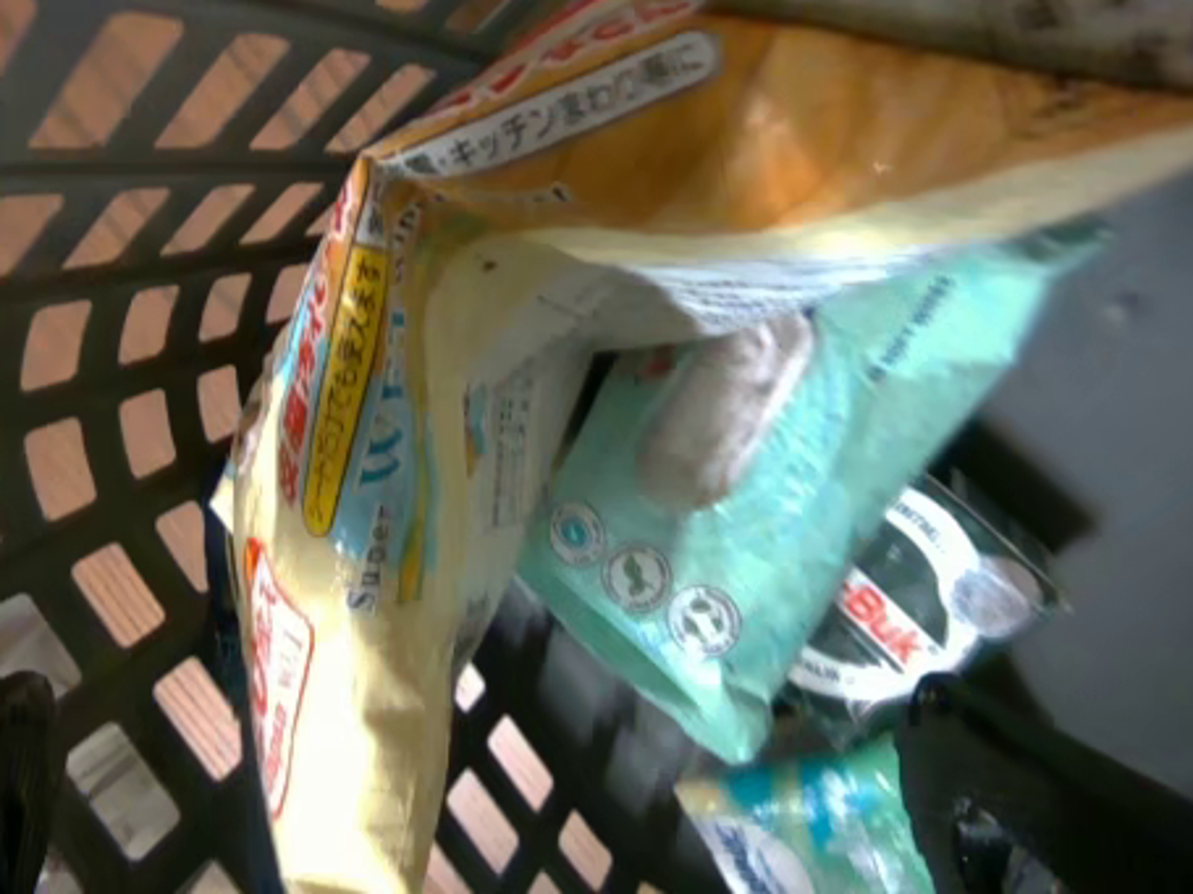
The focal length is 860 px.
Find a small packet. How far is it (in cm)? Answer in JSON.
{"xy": [947, 591], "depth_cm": 17.9}
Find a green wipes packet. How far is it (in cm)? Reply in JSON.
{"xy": [761, 433], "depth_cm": 15.8}
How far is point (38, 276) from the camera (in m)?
0.152
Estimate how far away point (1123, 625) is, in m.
0.186
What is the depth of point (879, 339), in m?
0.147
